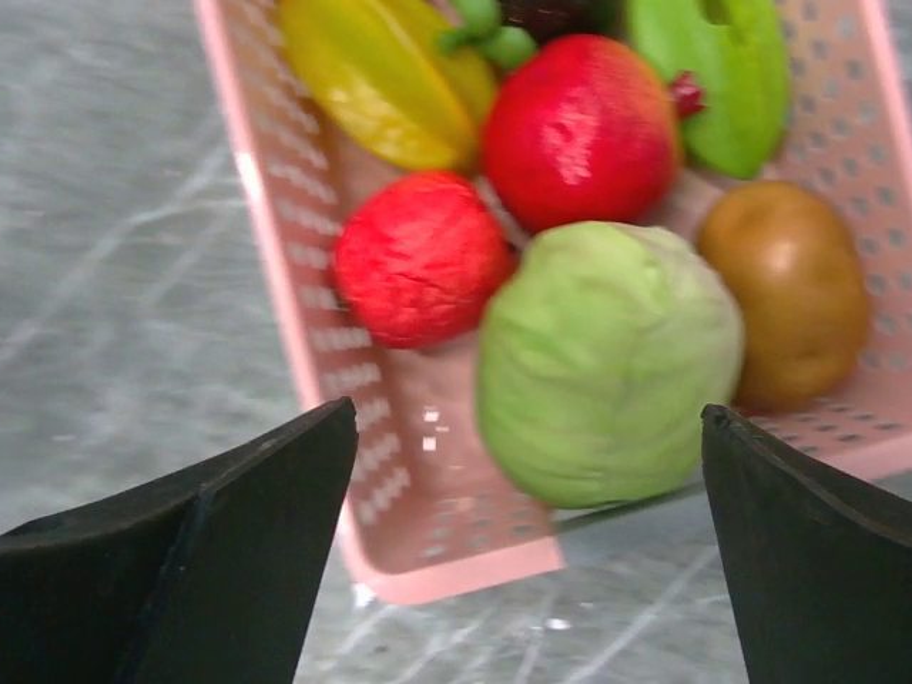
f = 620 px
- Can the hand, opened 6.3 inches, get around the food seen at (609, 338)? Yes or no?
- Yes
- which one is more distant the basket or the food seen at (609, 338)
- The basket
- How far apart, point to point, are the basket seen at (445, 535) and the food seen at (609, 338)? No need to be exact.
- 4 inches
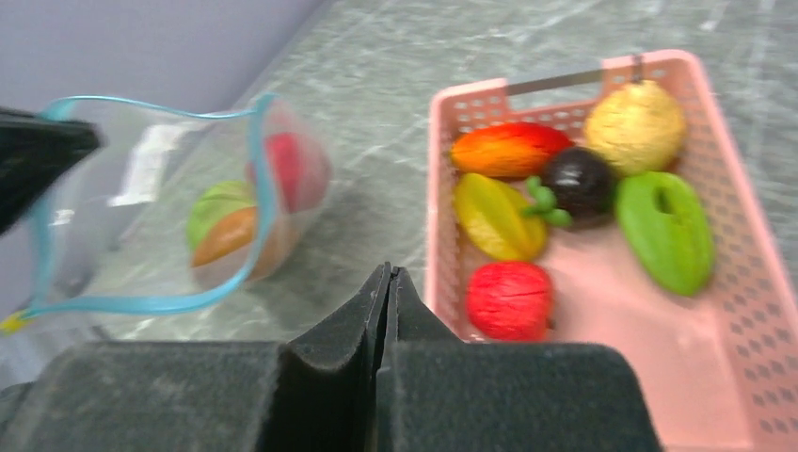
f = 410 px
- Can the hand, opened 5 inches, get around the yellow pear? Yes or no?
- Yes
- which one is more distant the food seen at (508, 150) or the yellow pear
- The food
- How far apart, point to point, are the food seen at (508, 150) and the basket seen at (708, 347)? No need to be exact.
- 8 inches
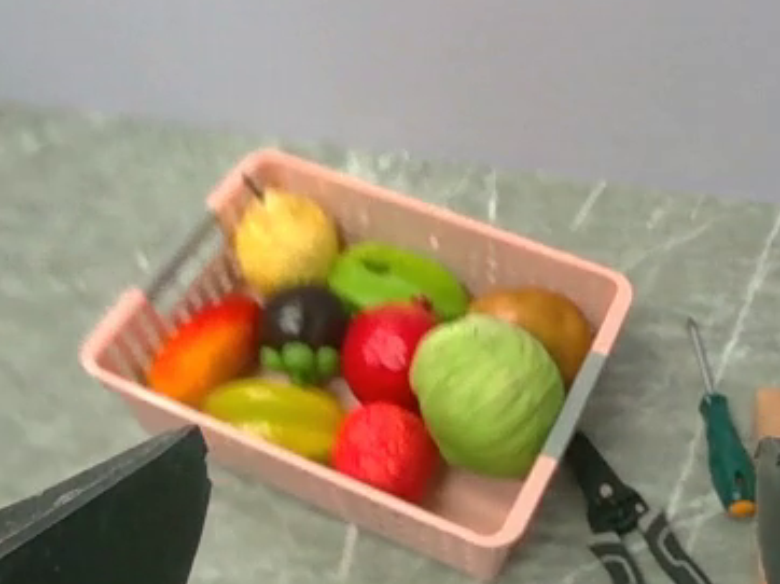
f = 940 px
- which one is more distant the food seen at (481, 373) or the pink basket
- The pink basket
- How far apart, point to point, are the food seen at (481, 373) and the pink basket seen at (367, 212)? No need to be exact.
- 8 inches
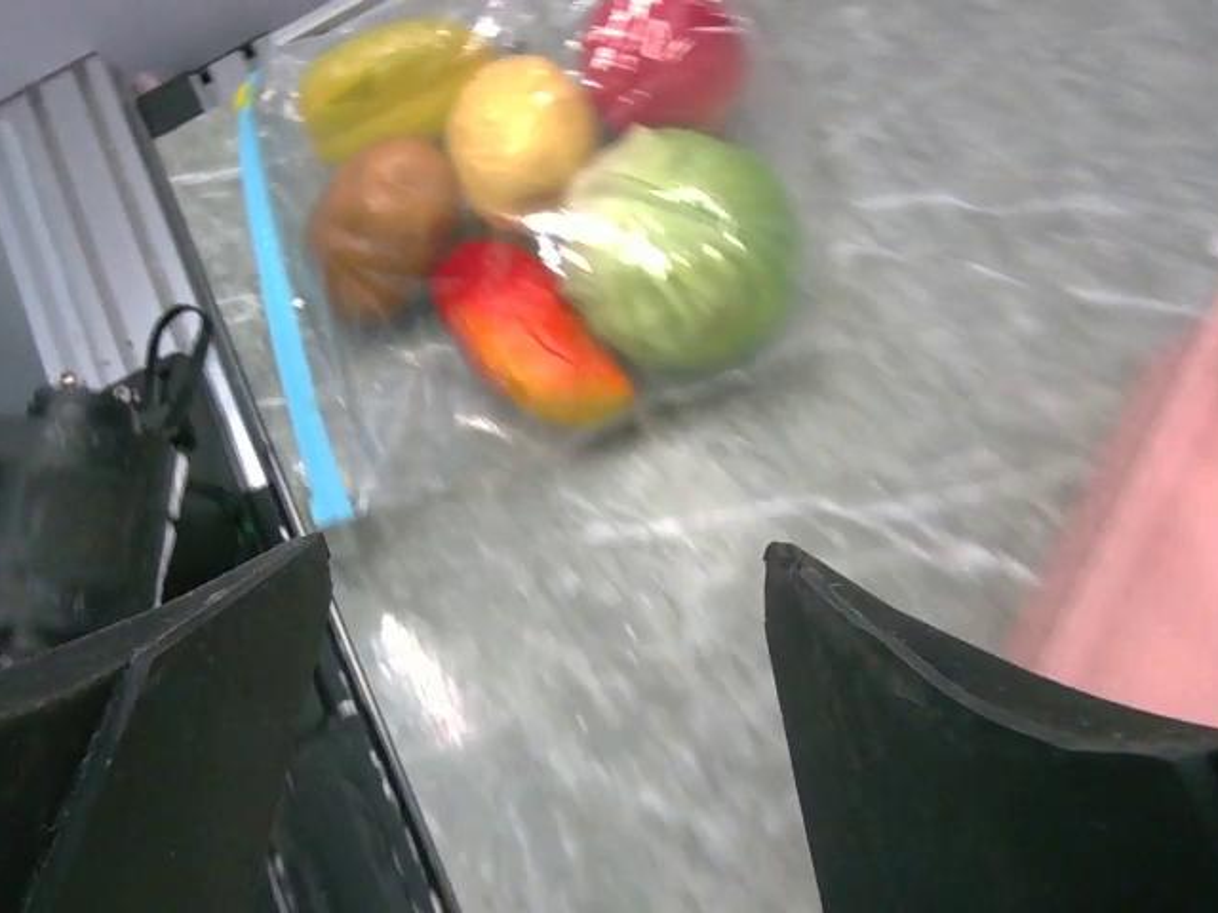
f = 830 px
- How far apart, point to point, are the food seen at (531, 350) and the pink basket seen at (1194, 617)? No need to be exact.
- 11 inches
